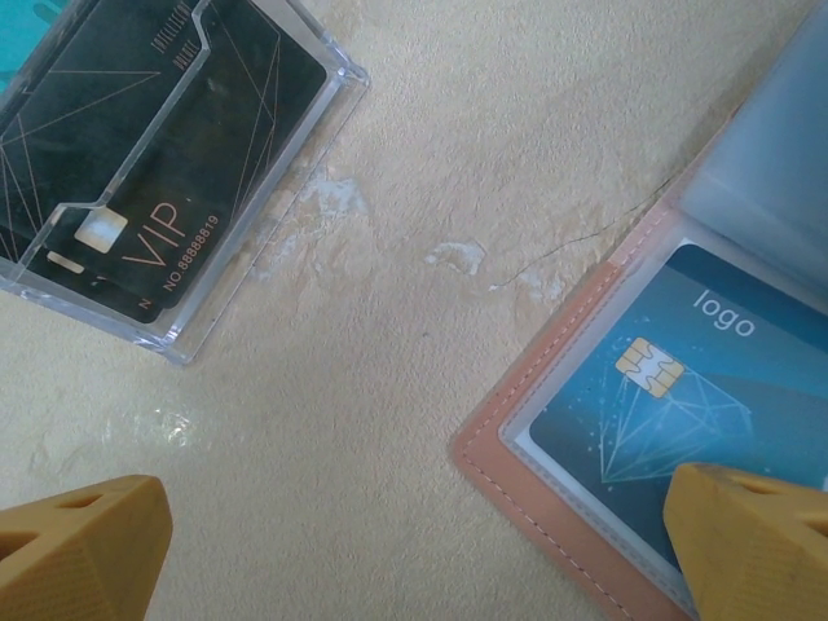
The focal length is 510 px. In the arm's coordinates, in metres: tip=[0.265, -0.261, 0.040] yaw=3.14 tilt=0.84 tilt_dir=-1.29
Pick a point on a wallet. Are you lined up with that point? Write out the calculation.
Wallet: pixel (518, 414)
Spot straight below the gripper: (444, 490)
Error right in the picture ≈ 0.018 m
Error up in the picture ≈ 0.016 m
Picture right, in the arm's axes = (cos(yaw), sin(yaw)) = (cos(3.14), sin(3.14)) = (-1.000, 0.002)
Picture up, in the arm's axes = (-sin(yaw), cos(yaw)) = (-0.002, -1.000)
Move = error right * picture right + error up * picture up = 0.018 * (-1.000, 0.002) + 0.016 * (-0.002, -1.000) = (-0.018, -0.016) m
New position = tip + move = (0.265, -0.261) + (-0.018, -0.016) = (0.247, -0.277) m
Length of the move = sqrt((-0.018)^2 + (-0.016)^2) = 0.024 m
Lined up (within 0.02 m)? 0.024 >= 0.02, so no
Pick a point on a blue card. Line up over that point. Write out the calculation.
Blue card: pixel (647, 388)
Spot straight below the gripper: (444, 490)
Error right in the picture ≈ 0.045 m
Error up in the picture ≈ 0.020 m
Picture right, in the arm's axes = (cos(yaw), sin(yaw)) = (cos(3.14), sin(3.14)) = (-1.000, 0.002)
Picture up, in the arm's axes = (-sin(yaw), cos(yaw)) = (-0.002, -1.000)
Move = error right * picture right + error up * picture up = 0.045 * (-1.000, 0.002) + 0.020 * (-0.002, -1.000) = (-0.045, -0.020) m
New position = tip + move = (0.265, -0.261) + (-0.045, -0.020) = (0.220, -0.281) m
Length of the move = sqrt((-0.045)^2 + (-0.020)^2) = 0.049 m
Lined up to begin with (within 0.02 m)? 0.049 >= 0.02, so no
